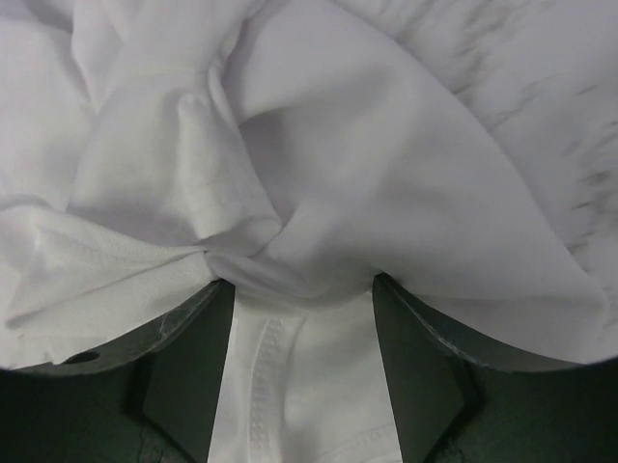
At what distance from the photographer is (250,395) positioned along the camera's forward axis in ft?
0.548

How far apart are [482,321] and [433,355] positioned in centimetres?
8.2

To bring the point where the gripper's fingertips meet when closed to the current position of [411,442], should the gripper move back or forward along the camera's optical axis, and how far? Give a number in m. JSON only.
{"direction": "back", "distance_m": 0.049}

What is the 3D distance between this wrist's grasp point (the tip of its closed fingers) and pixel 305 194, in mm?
36

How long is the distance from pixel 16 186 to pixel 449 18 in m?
0.201

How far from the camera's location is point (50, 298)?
0.540 feet

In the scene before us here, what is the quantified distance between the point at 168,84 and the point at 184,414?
11.6 cm

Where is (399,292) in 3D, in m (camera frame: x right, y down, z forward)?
(0.030, 0.020, 0.123)

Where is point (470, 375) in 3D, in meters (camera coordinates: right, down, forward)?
(0.028, 0.024, 0.064)

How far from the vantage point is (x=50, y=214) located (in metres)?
0.165

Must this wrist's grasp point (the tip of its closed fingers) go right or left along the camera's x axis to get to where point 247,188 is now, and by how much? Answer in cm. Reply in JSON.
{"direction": "left", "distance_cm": 2.2}

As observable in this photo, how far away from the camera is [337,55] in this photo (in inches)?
5.37

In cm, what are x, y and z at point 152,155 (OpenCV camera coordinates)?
(-6.1, -3.0, 14.9)

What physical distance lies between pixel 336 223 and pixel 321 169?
0.076 ft

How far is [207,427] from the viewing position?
0.365 ft

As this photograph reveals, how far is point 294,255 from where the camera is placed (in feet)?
0.491

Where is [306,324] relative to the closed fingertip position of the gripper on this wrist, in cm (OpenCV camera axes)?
(0.2, 1.9, 1.3)

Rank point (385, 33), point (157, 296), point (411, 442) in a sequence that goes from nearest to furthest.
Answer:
point (411, 442) < point (385, 33) < point (157, 296)

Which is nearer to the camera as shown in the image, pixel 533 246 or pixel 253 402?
pixel 533 246

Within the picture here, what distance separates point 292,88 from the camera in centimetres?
14.2

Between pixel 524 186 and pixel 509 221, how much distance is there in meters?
0.013

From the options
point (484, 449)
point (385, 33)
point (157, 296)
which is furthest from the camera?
point (157, 296)

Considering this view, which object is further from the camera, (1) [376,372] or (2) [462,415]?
(1) [376,372]

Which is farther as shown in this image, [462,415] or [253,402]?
[253,402]

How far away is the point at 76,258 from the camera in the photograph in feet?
0.523

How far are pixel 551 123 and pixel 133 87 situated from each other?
15.2 cm

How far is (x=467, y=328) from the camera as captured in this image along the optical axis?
0.303 ft
